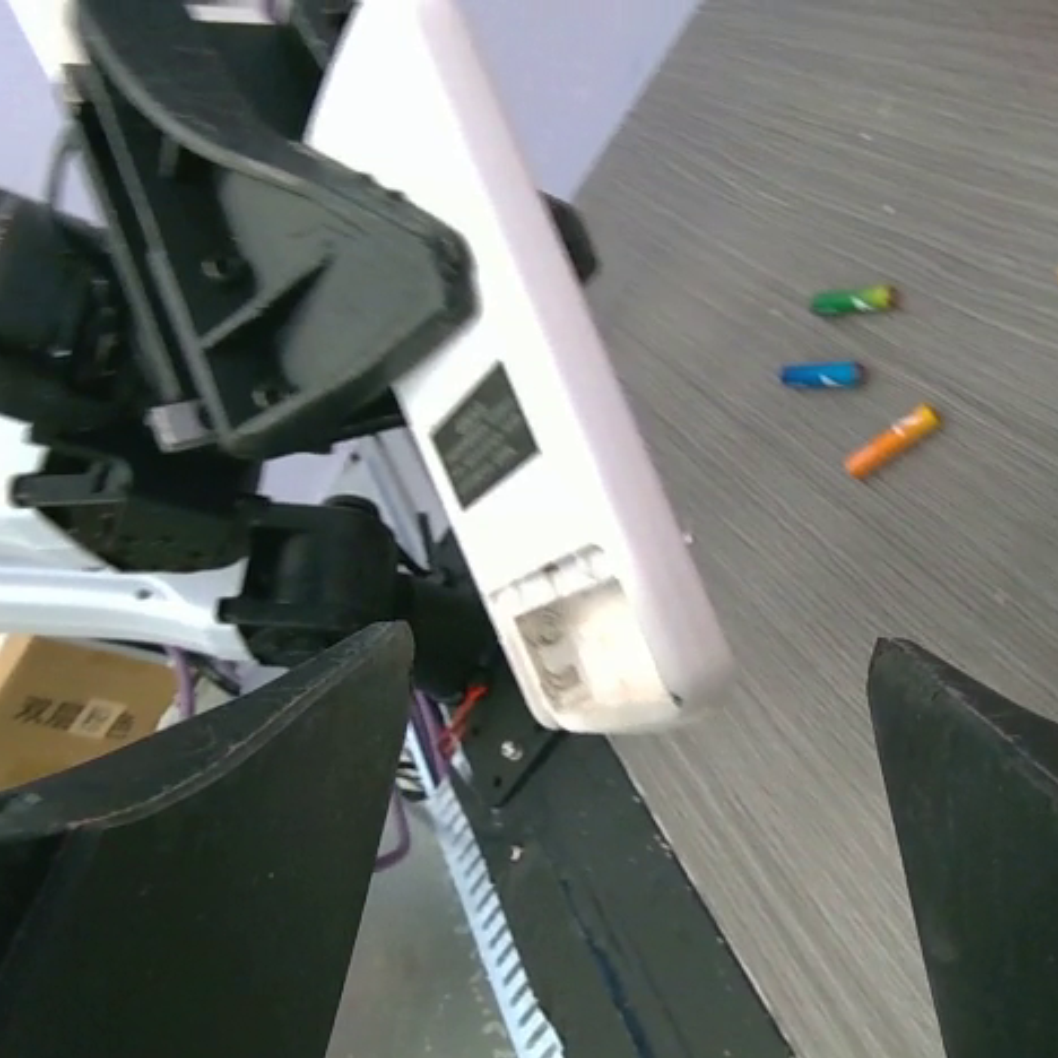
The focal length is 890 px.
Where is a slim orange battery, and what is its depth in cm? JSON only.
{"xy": [918, 423], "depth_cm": 36.2}
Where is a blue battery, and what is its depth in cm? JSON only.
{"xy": [819, 374], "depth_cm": 40.8}
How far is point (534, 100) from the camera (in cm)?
65.6
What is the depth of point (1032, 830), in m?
0.086
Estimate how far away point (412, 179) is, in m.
0.149
